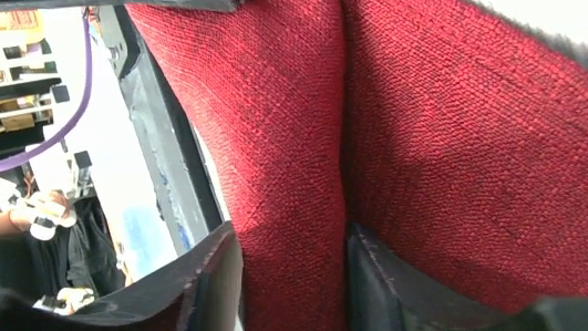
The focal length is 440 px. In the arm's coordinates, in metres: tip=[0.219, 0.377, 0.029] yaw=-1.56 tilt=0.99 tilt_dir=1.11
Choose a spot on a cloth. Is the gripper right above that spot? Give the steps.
Cloth: at (358, 85)
Going straight down, the gripper lands at: (332, 215)
Offset right in the image ≈ 0.016 m
Offset up in the image ≈ 0.053 m
Image right, in the arm's axes = (cos(yaw), sin(yaw)) = (cos(-1.56), sin(-1.56)) = (0.011, -1.000)
Image up, in the arm's axes = (-sin(yaw), cos(yaw)) = (1.000, 0.011)
Move = offset right × image right + offset up × image up = 0.016 × (0.011, -1.000) + 0.053 × (1.000, 0.011) = (0.053, -0.015) m
New position = tip + move = (0.219, 0.377) + (0.053, -0.015) = (0.272, 0.362) m
Distance to move = √(0.053² + (-0.015)²) = 0.055 m
Lined up (within 0.02 m)? 0.055 ≥ 0.02, so no
